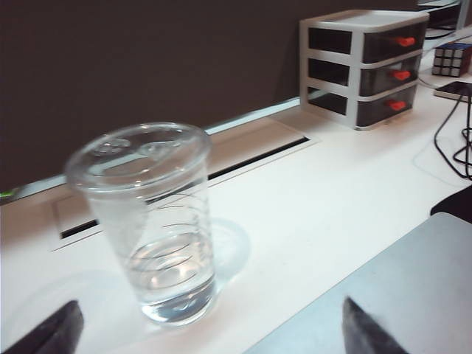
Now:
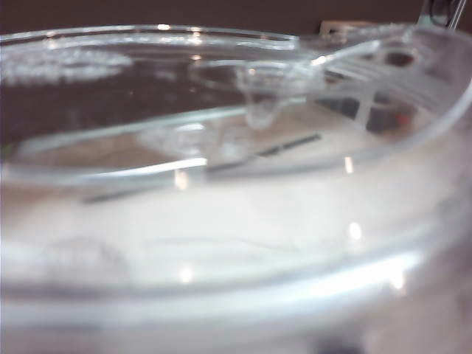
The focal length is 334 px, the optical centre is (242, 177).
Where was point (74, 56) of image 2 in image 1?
hidden
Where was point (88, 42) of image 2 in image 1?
hidden
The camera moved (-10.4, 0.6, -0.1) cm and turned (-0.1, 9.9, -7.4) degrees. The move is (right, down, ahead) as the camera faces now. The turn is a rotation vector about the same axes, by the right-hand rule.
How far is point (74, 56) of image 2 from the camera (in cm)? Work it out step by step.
Match in image 1: hidden, so can't triangulate
Depth by eye ~ 47.1 cm
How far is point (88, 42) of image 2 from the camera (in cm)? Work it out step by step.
Match in image 1: hidden, so can't triangulate
Depth by eye ~ 48.2 cm
